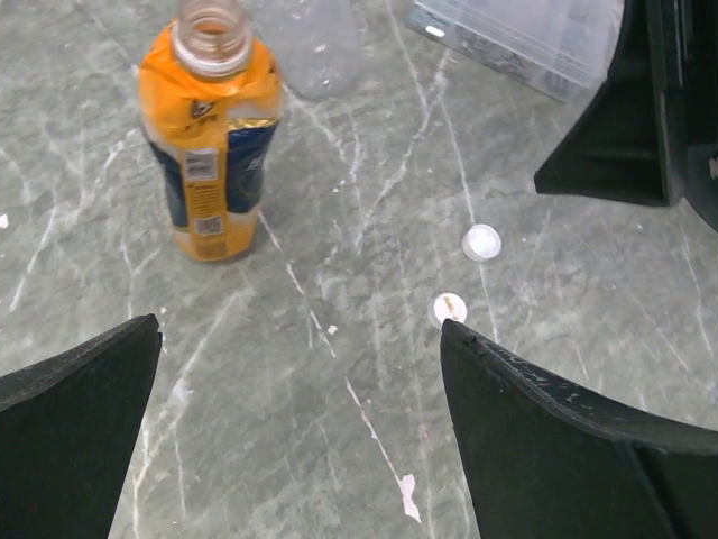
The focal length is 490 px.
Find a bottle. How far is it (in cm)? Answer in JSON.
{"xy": [209, 73], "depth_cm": 19.8}
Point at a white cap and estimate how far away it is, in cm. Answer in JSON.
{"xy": [479, 241], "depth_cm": 41.7}
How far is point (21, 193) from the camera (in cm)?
36.5
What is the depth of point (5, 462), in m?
0.077
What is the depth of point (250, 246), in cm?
38.8
